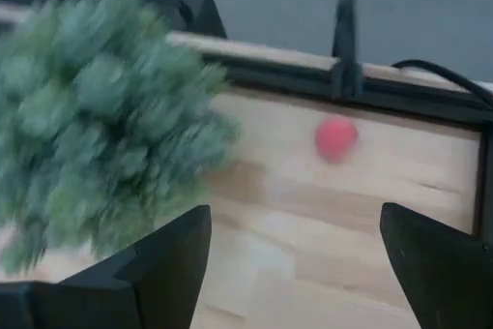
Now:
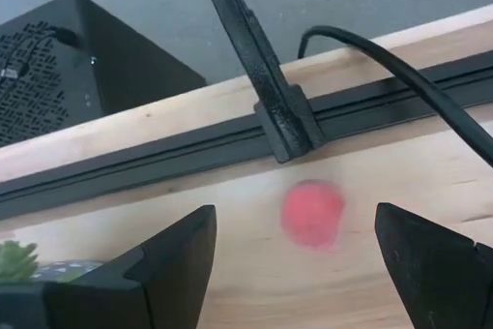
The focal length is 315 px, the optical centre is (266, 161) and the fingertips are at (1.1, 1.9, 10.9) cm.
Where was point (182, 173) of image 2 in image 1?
[266, 85]
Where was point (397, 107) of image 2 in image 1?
[412, 101]
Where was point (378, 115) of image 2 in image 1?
[399, 100]
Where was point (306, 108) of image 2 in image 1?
[360, 80]
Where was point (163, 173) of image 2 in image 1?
[255, 81]
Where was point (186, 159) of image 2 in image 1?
[274, 78]
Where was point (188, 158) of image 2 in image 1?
[275, 78]
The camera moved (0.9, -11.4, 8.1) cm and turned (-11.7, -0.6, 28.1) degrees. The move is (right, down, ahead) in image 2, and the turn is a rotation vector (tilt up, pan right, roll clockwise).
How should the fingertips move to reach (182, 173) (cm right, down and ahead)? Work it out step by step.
In image 1: (266, 85)
Lens distortion: small
With the camera's turn undone = (266, 85) rotated by (11.7, 0.6, -28.1) degrees = (215, 24)
Parallax in y = 24 - 173 = -149 px
Pixels from centre = 24 - 161 = -137 px
Depth = (focal length * move down - pixels from centre * move ahead) / parallax = (315 * (-11.4) - (-137) * 8.1) / (-149) = (-3591 - (-1109.7)) / (-149) = -2481.3 / (-149) = 16.7 cm
Right of the camera = (x - centre x) * depth / focal length = (182 - 266) * 16.7 / 315 = -4.5 cm
Down from the camera = (y - centre y) * depth / focal length = (173 - 161) * 16.7 / 315 = 0.6 cm
Offset = (right, down, depth) - fingertips = (-4.5, 0.6, 16.7) - (1.1, 1.9, 10.9) = (-5.6, -1.3, 5.8) cm
Between the fingers? no
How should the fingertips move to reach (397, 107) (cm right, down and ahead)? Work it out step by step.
In image 1: (412, 101)
Lens distortion: small
With the camera's turn undone = (412, 101) rotated by (11.7, 0.6, -28.1) degrees = (363, -38)
Parallax in y = -38 - 107 = -145 px
Pixels from centre = -38 - 161 = -199 px
Depth = (focal length * move down - pixels from centre * move ahead) / parallax = (315 * (-11.4) - (-199) * 8.1) / (-145) = (-3591 - (-1611.9)) / (-145) = -1979.1 / (-145) = 13.6 cm
Right of the camera = (x - centre x) * depth / focal length = (397 - 266) * 13.6 / 315 = 5.7 cm
Down from the camera = (y - centre y) * depth / focal length = (107 - 161) * 13.6 / 315 = -2.3 cm
Offset = (right, down, depth) - fingertips = (5.7, -2.3, 13.6) - (1.1, 1.9, 10.9) = (4.6, -4.2, 2.7) cm
Between the fingers? no
